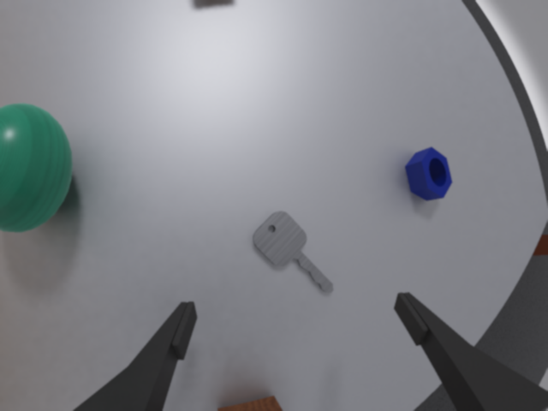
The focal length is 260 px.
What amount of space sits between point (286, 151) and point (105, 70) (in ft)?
0.389

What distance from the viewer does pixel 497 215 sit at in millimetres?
210

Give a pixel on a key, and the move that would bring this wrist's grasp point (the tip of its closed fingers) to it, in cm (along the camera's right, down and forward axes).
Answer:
(287, 246), offset (-0.2, -1.7, 4.5)

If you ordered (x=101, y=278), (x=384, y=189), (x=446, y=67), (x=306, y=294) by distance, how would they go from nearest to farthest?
(x=101, y=278) → (x=306, y=294) → (x=384, y=189) → (x=446, y=67)

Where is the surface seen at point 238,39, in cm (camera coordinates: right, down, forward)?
(-2.3, -10.5, 14.4)

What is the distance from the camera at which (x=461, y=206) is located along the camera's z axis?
0.188m

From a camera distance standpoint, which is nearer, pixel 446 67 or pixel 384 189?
pixel 384 189

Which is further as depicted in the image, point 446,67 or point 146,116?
point 446,67

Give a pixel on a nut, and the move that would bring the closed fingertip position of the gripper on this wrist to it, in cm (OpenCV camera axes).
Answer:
[422,176], offset (9.0, -5.7, 6.6)

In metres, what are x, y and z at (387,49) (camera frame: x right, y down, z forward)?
(0.097, -0.133, 0.184)

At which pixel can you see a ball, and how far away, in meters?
(32,167), 0.066 meters

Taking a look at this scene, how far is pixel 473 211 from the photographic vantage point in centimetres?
19.4

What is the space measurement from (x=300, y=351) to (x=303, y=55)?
0.185m

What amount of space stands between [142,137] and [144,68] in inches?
1.75

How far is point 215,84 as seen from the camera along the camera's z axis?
13.7 cm

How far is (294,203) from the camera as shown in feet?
0.467

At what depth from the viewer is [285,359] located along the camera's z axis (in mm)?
131

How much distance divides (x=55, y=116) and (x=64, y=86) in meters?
0.020

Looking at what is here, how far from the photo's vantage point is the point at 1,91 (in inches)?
3.67

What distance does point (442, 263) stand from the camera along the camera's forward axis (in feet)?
0.571
